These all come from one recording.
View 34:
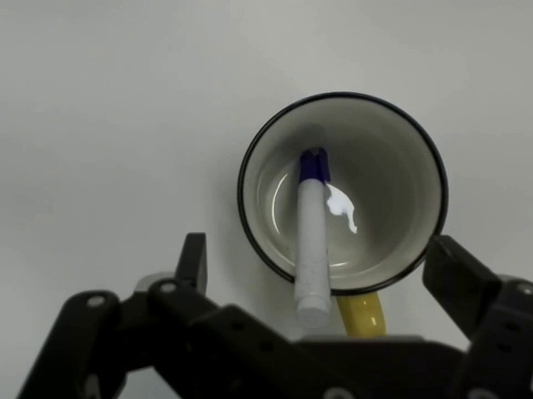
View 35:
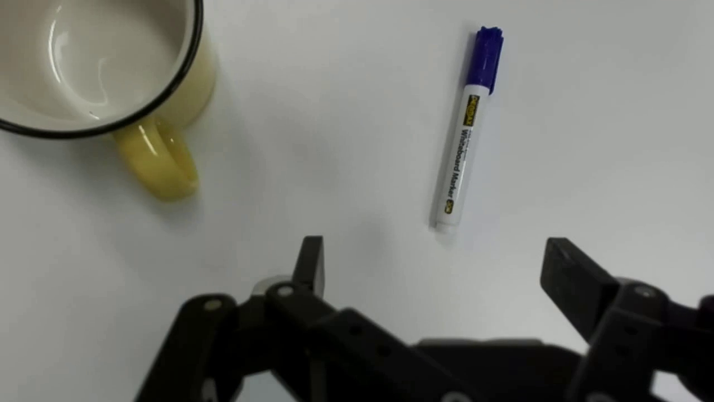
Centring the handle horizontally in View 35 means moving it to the right.
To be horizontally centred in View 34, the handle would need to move left.
